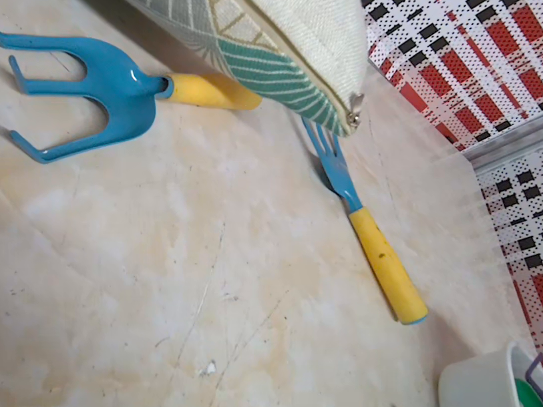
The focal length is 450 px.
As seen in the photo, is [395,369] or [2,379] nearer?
[2,379]

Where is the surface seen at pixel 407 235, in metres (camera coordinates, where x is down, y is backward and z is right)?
(0.032, -0.542, 0.141)

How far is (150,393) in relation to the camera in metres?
0.212

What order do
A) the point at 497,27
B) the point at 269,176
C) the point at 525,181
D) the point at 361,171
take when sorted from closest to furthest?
the point at 269,176
the point at 361,171
the point at 497,27
the point at 525,181

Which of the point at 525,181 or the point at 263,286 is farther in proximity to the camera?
the point at 525,181

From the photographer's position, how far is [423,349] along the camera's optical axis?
0.460 meters

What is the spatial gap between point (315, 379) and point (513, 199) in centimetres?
71.2

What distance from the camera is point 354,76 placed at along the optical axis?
265mm

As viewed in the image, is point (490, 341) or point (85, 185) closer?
point (85, 185)

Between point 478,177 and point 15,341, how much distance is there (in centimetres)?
92.5

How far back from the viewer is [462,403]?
1.370ft

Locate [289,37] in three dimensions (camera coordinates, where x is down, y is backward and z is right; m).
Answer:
(-0.080, -0.236, 0.007)

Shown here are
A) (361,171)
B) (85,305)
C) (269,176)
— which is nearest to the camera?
(85,305)

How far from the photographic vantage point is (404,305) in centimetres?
42.5

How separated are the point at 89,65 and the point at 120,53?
2.5 cm

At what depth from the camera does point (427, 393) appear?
1.420 ft

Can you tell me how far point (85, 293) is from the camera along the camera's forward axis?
0.202m

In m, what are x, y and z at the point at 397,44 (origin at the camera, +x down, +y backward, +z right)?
(-0.236, -0.761, 0.186)

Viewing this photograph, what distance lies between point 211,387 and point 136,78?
0.173m

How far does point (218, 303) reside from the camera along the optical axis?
270mm

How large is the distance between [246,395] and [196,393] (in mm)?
38

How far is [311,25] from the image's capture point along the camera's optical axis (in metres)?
0.240

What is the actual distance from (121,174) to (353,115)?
0.136 m
